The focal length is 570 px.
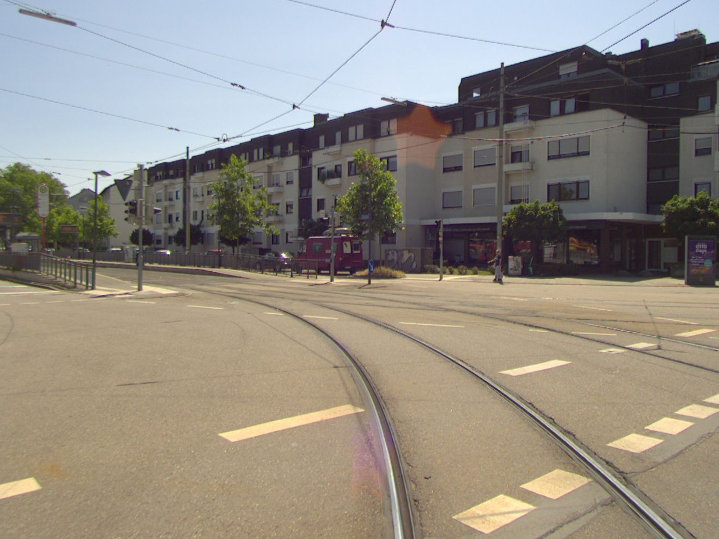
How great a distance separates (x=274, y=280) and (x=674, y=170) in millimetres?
28561

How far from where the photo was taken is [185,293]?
62.6 ft

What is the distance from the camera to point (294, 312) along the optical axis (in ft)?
44.7

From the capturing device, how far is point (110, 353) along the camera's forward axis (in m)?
8.36

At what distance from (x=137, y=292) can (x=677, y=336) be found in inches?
642

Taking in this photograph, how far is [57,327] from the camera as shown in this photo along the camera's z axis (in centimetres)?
1112

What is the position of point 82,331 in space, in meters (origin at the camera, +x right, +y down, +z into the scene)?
(-5.19, 1.11, 10.68)

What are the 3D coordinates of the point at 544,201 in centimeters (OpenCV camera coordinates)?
(1255, -449, 3886)

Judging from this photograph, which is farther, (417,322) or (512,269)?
(512,269)

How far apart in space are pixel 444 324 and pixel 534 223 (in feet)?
75.8

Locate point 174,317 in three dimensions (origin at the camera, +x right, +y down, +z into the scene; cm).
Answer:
(-412, 102, 1275)

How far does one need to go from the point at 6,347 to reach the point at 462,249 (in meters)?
37.8

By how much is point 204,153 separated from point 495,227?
3940cm

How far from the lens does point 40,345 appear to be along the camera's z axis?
9036 mm

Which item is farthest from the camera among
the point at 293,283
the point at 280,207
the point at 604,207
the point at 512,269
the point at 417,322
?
the point at 280,207

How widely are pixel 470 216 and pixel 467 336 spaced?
31.4m

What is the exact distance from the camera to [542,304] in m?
16.1

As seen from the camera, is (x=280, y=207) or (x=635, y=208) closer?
(x=635, y=208)

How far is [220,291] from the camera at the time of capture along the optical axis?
804 inches

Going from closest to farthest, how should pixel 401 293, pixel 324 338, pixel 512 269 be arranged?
pixel 324 338
pixel 401 293
pixel 512 269

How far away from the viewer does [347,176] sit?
156 feet

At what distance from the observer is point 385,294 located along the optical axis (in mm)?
19181

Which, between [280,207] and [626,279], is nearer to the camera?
[626,279]
